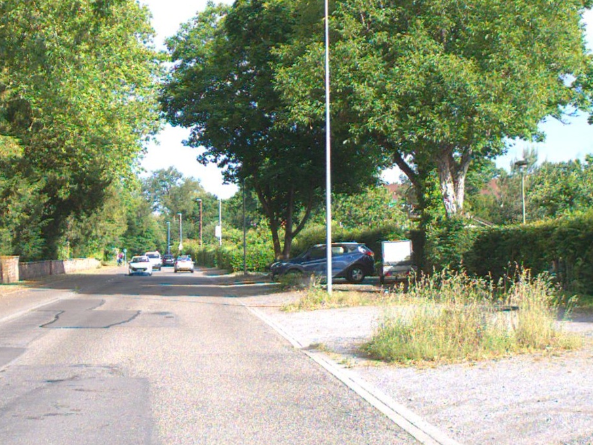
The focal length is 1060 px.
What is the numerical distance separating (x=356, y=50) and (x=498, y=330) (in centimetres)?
1770

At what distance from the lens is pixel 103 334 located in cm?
1954

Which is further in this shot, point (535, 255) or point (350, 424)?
point (535, 255)

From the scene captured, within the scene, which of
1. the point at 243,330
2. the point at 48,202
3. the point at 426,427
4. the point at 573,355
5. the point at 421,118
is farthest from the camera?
the point at 48,202

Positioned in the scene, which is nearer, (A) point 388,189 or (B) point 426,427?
(B) point 426,427

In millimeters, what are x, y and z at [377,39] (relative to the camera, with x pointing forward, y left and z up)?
(31347, -2356, 5090)

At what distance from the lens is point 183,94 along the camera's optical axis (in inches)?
2164

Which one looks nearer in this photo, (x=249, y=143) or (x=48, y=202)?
(x=249, y=143)

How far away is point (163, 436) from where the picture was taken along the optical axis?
8.75 m

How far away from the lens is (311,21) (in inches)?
1447

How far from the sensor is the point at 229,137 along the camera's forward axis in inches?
1888

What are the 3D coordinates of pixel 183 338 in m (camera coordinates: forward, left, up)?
(18.86, 2.02, -1.98)

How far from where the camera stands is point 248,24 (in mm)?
42209

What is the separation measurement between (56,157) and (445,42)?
38.1m

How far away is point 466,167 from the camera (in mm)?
43961

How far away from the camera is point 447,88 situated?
31318 mm

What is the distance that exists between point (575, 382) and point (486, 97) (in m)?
20.2

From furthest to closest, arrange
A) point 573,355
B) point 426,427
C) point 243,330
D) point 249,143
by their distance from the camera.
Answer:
point 249,143 > point 243,330 > point 573,355 > point 426,427

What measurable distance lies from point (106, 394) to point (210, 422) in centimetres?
201

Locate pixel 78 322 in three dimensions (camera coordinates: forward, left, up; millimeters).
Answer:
(23019, 4819, -2091)

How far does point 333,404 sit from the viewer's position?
10.8 meters

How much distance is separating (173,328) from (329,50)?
12.4 m

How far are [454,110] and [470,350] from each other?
18514mm
